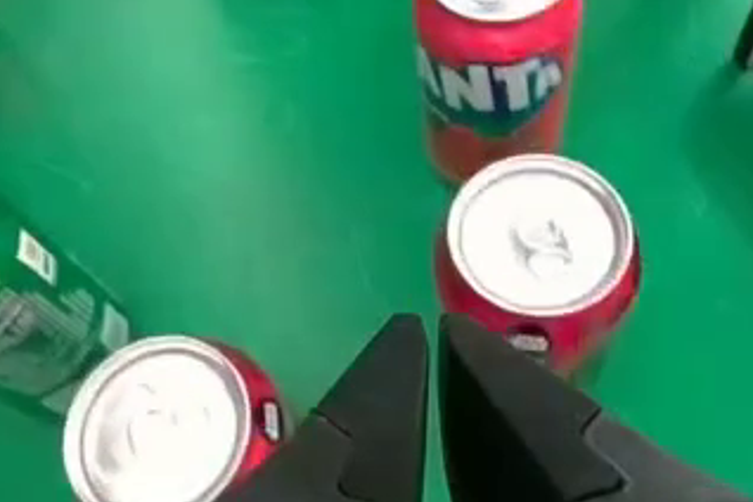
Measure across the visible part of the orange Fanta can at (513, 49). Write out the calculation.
Physical size ~ 6.1 cm
Opposite edges: (415, 49), (576, 49)
Size in pixels = 576 - 415 = 161 px
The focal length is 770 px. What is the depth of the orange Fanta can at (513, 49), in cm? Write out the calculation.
Depth = focal length * physical size / size in pixels = 770 * 6.1 / 161 = 29.2 cm
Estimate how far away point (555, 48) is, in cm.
28.5
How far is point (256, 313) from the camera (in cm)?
36.5
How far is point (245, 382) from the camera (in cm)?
22.3
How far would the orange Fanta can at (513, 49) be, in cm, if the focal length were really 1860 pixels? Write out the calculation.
Depth = focal length * physical size / size in pixels = 1860 * 6.1 / 161 = 70.5 cm
